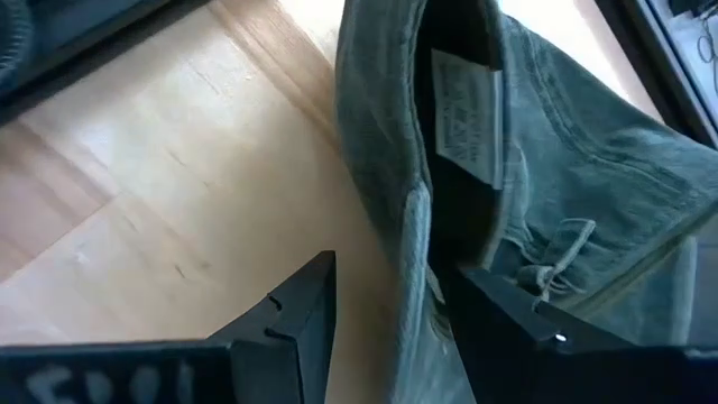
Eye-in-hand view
the denim cloth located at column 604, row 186 forward offset from the fingertips along the gripper's pointing direction: 66 millimetres
the white label located at column 467, row 84 horizontal side vs hand: Right
TCP vertical move in camera frame for the white label located at column 467, row 84: Up
gripper lateral delta to the denim cloth: Right 103 millimetres
